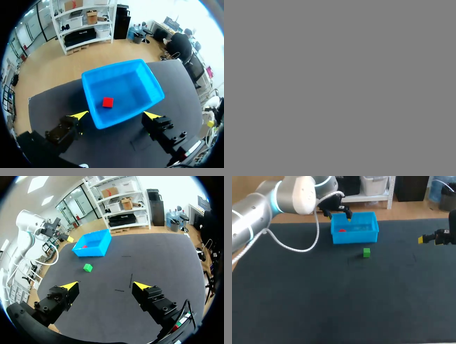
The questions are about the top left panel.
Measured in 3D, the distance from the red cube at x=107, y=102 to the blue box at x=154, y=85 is 6.6 inches.
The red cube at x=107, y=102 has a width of 1.2 inches.
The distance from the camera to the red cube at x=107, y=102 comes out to 8.5 inches.
